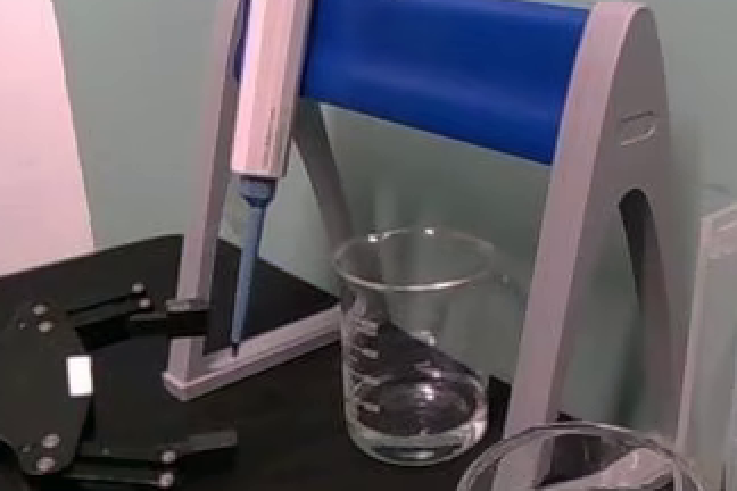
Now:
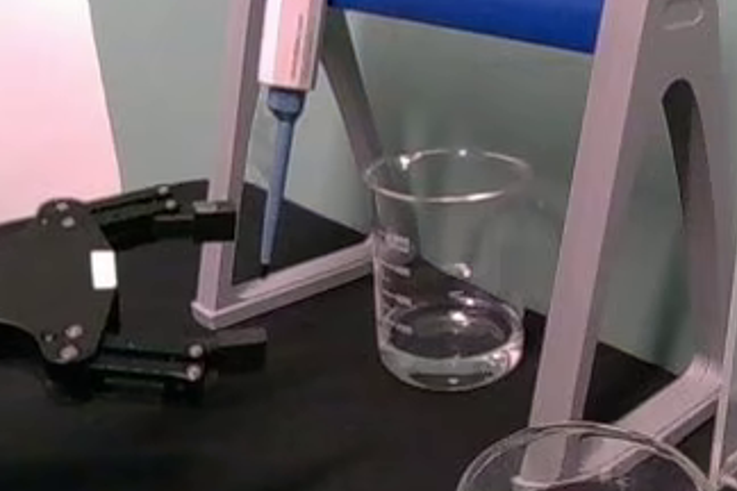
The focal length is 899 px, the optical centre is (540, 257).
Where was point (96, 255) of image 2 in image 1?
[73, 361]
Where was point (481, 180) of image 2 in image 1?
[447, 266]
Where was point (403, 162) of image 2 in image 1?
[372, 241]
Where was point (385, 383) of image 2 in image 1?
[353, 457]
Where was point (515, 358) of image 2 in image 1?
[480, 429]
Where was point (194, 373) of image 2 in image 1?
[167, 480]
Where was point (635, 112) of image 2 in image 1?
[593, 215]
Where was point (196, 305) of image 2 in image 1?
[167, 376]
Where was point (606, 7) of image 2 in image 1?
[564, 121]
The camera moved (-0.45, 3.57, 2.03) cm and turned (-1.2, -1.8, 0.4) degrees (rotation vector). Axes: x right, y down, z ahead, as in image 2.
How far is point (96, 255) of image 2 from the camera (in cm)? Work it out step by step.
In image 1: (73, 361)
Lens distortion: small
With the camera's turn undone = (73, 361) rotated by (1.2, 1.8, -0.4) degrees = (110, 344)
Parallax in y = 344 - 255 = 89 px
Pixels from centre = 344 - 257 = 87 px
Depth = (focal length · move down - pixels from centre · move ahead) / parallax = (899 · 3.57 - 87 · 2.03) / 89 = (3209.43 - 176.61) / 89 = 3032.82 / 89 = 34.1 cm
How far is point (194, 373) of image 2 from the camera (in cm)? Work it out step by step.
In image 1: (167, 480)
Lens distortion: small
With the camera's turn undone = (167, 480) rotated by (1.2, 1.8, -0.4) degrees = (203, 460)
Parallax in y = 460 - 373 = 87 px
Pixels from centre = 460 - 257 = 203 px
Depth = (focal length · move down - pixels from centre · move ahead) / parallax = (899 · 3.57 - 203 · 2.03) / 87 = (3209.43 - 412.09) / 87 = 2797.34 / 87 = 32.2 cm
